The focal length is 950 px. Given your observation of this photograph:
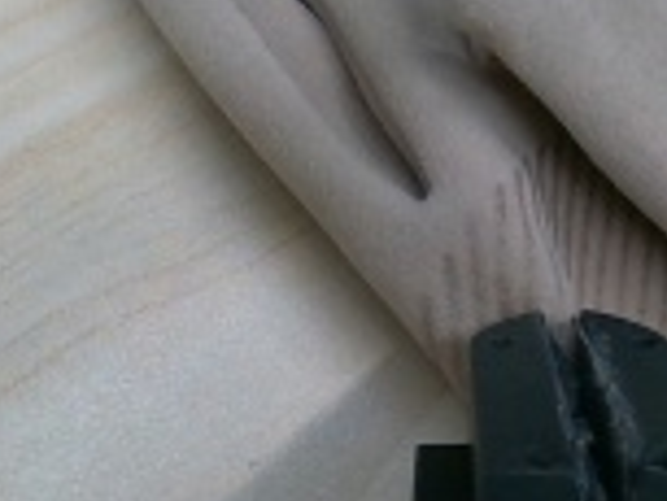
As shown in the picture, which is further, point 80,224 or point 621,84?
point 80,224

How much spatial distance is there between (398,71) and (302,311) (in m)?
0.033

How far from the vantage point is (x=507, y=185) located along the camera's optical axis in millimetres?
99

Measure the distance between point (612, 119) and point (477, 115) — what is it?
0.052ft

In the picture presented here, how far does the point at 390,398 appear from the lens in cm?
11.2

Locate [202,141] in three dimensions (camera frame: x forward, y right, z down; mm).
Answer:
(129, -16, -14)

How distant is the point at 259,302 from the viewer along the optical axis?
4.78 inches

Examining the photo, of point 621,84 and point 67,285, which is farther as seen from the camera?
point 67,285

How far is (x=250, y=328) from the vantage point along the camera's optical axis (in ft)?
0.392

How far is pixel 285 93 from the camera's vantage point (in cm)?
10.7

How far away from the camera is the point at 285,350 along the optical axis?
0.389 ft

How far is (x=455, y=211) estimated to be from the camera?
3.89 inches

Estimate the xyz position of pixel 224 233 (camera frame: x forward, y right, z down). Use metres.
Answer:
(0.126, -0.013, -0.002)

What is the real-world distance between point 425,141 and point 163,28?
3.8 centimetres

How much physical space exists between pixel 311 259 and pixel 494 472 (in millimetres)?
51

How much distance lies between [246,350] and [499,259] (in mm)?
36

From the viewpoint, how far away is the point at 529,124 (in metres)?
0.106

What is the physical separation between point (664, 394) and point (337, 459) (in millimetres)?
44

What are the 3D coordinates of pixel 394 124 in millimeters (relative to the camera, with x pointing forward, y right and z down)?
(105, 7, -14)

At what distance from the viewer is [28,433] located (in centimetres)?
11.1
